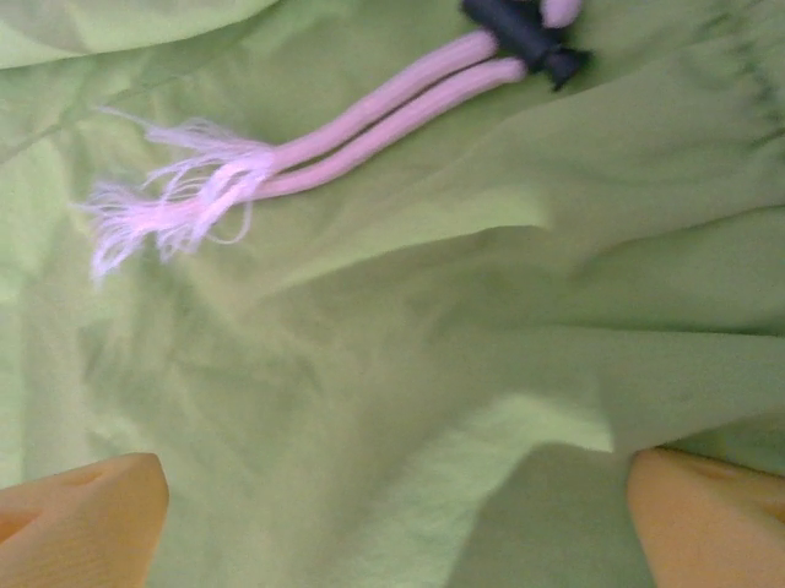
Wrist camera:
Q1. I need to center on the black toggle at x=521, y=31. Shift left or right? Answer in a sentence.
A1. Horizontally, the black toggle at x=521, y=31 is offset from the gripper to the right.

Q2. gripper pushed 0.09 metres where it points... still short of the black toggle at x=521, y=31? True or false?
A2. false

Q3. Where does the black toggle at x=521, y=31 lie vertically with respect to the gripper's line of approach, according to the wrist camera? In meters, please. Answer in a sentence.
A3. Seen from the wrist camera, the black toggle at x=521, y=31 sits off the gripper axis vertically, at 0.08 metres up.

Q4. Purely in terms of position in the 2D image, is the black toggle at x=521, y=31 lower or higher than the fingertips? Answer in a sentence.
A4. In the 2D image, the black toggle at x=521, y=31 appears higher than the fingertips.

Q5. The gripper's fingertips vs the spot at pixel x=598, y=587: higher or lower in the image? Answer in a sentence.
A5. In the image, the gripper's fingertips appear higher than the spot at pixel x=598, y=587.

